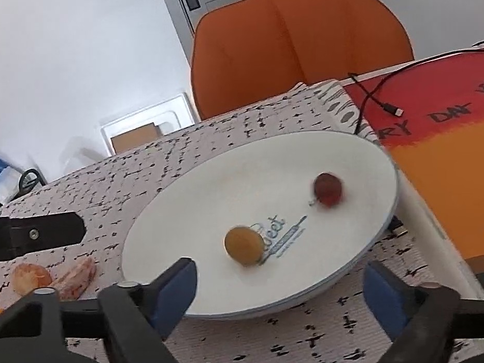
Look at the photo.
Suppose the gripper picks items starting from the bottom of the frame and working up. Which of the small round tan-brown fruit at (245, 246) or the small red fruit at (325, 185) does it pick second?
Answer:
the small red fruit
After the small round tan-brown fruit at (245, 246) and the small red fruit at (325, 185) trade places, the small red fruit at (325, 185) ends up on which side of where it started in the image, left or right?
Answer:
left
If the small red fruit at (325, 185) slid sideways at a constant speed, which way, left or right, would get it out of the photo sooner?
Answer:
right
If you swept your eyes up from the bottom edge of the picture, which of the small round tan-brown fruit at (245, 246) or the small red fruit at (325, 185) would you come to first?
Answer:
the small round tan-brown fruit
